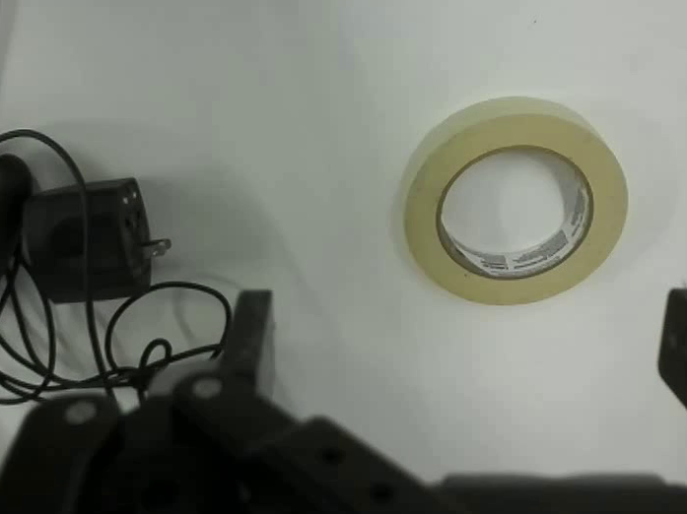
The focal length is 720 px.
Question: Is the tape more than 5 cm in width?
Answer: yep

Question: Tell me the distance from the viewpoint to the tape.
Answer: 36 cm

